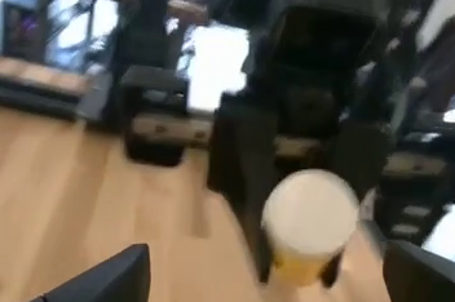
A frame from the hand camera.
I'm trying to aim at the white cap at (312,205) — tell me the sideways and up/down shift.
14 millimetres right, then 9 millimetres up
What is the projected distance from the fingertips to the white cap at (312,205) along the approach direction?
16 millimetres
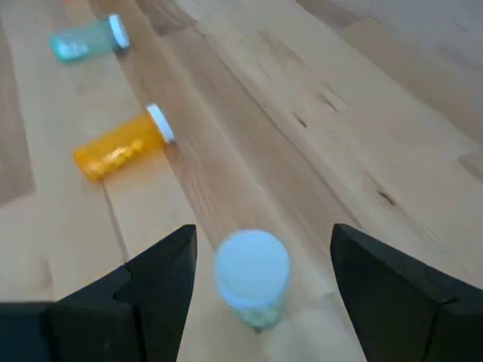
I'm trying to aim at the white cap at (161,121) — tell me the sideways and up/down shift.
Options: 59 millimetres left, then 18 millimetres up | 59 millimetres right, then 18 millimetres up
59 millimetres left, then 18 millimetres up
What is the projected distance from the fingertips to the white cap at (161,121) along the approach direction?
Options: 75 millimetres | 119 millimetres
119 millimetres
